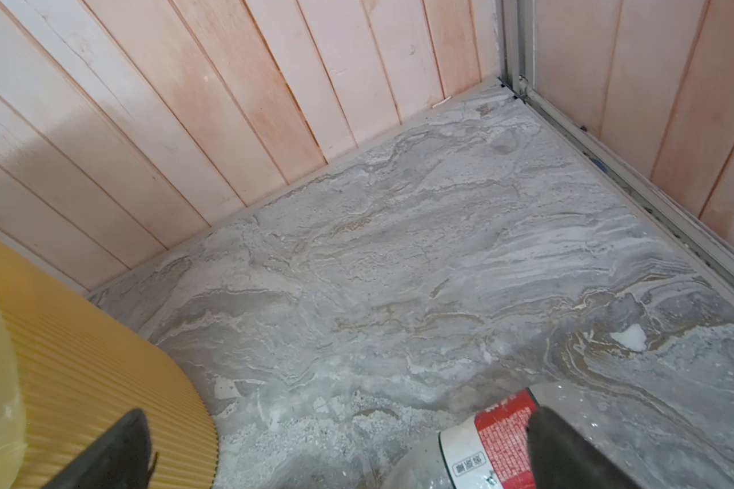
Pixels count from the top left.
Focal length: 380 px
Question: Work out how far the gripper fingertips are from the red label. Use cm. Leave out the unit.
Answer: 18

